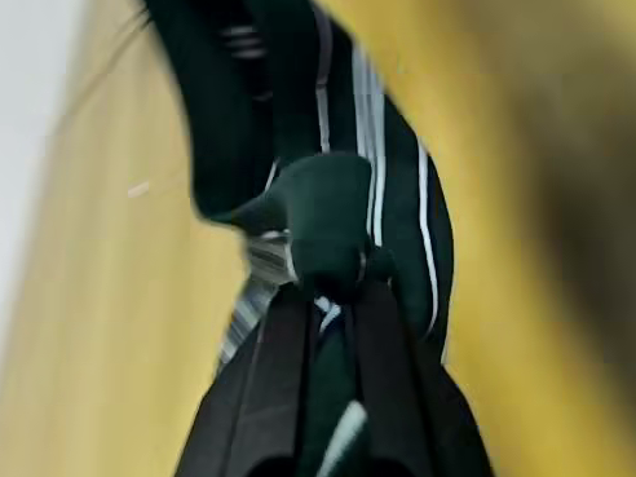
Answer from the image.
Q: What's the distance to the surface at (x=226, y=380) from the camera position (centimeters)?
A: 6 cm
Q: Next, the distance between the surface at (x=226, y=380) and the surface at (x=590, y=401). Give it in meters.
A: 0.23 m
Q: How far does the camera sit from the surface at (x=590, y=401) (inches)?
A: 8 in
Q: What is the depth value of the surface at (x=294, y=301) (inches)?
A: 3 in
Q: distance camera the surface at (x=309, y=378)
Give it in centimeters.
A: 7 cm
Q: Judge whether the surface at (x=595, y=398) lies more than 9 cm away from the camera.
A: Yes
